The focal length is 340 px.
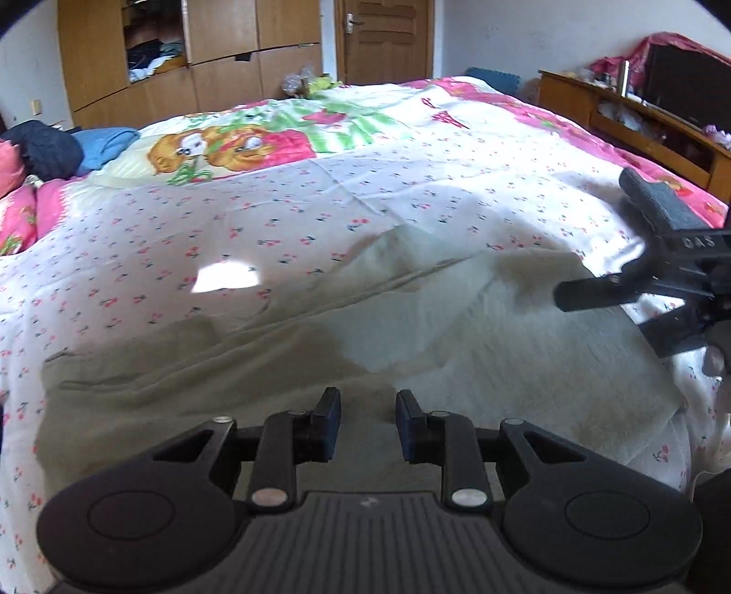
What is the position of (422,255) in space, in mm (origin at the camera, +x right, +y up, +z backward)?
(41, 46, -248)

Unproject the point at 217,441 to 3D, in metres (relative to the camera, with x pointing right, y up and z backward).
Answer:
(-0.039, -0.032, -0.078)

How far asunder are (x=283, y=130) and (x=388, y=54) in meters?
2.553

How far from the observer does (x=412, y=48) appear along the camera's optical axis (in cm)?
229.0

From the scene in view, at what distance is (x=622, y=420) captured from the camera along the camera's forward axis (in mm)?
148

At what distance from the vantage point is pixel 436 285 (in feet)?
0.722

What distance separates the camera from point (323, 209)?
0.318m

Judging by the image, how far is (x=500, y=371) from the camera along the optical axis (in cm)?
17.9

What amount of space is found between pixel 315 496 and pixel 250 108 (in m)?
1.066

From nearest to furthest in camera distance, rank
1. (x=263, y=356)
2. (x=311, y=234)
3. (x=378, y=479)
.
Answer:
(x=378, y=479) < (x=263, y=356) < (x=311, y=234)

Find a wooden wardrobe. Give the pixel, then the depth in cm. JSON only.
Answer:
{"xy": [205, 60], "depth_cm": 141.8}

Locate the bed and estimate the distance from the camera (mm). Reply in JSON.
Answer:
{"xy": [365, 182], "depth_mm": 396}

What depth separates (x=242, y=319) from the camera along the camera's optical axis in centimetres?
22.5

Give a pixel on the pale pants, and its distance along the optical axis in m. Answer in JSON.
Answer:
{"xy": [319, 365], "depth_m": 0.185}

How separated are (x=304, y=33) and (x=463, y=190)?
2069 mm

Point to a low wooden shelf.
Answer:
(640, 123)

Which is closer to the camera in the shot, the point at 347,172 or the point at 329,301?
the point at 329,301

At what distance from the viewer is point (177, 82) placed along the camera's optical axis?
4.772ft

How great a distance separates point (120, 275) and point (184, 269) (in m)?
0.074

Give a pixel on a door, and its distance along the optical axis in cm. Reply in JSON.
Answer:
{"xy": [384, 36], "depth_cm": 212.6}

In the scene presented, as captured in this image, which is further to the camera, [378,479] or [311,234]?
[311,234]

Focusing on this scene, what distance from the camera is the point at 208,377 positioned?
17.9 cm
